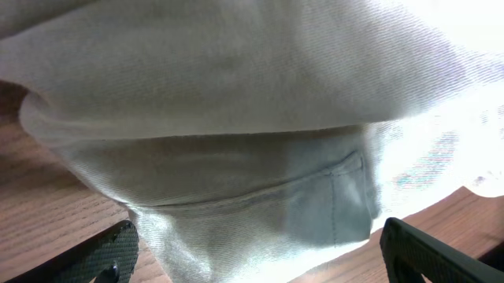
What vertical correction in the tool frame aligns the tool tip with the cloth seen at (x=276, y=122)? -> up: 0.034 m
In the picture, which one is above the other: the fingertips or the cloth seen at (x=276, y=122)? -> the cloth seen at (x=276, y=122)
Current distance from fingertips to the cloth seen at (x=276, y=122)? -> 0.044 m
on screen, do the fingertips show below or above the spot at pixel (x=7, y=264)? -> above
